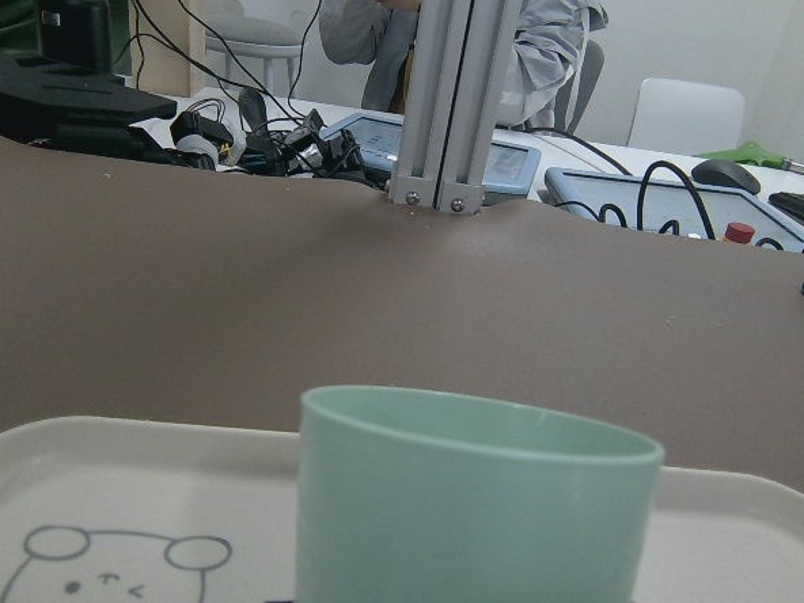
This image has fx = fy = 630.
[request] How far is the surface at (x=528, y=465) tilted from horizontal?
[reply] about 81 degrees
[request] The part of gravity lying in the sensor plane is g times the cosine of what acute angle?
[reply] about 30 degrees
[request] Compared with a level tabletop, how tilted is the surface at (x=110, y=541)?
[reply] about 0 degrees
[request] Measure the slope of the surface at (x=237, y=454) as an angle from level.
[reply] about 46 degrees
